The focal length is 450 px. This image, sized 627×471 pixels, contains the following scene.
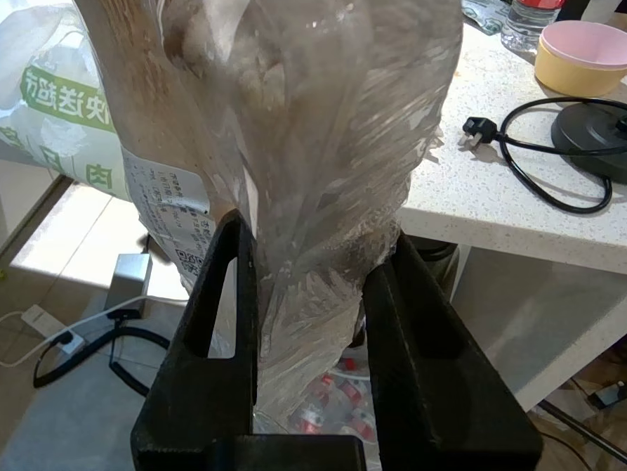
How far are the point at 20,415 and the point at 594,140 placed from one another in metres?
1.269

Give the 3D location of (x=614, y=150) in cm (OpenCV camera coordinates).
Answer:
(29.8, -8.5, 48.1)

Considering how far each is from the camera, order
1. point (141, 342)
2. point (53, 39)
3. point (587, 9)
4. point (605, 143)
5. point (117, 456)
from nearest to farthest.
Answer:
point (53, 39), point (605, 143), point (587, 9), point (117, 456), point (141, 342)

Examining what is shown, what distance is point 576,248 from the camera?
461 millimetres

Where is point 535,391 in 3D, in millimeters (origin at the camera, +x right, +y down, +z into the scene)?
(315, 224, 680)

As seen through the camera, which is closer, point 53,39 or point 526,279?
point 53,39

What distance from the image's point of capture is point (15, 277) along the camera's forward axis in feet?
4.201

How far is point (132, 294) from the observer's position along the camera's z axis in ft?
4.066

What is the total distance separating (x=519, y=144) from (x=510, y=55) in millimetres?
238

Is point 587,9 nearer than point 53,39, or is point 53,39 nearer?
point 53,39

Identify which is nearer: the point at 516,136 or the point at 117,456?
the point at 516,136

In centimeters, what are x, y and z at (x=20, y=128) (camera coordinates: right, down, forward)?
(-25.5, -9.3, 36.7)

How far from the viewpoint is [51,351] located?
1144mm

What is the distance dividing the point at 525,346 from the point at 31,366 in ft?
3.759

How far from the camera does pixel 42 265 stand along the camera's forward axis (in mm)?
1319

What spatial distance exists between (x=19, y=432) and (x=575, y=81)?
1294 mm

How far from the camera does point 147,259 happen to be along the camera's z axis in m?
1.328

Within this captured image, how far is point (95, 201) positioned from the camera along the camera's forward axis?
1506 millimetres

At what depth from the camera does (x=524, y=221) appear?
46.0 centimetres

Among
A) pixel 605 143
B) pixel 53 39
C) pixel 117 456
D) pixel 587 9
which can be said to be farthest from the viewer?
pixel 117 456

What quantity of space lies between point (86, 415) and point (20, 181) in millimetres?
727

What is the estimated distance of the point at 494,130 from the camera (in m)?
0.510

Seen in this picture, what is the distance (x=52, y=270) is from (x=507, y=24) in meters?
1.317
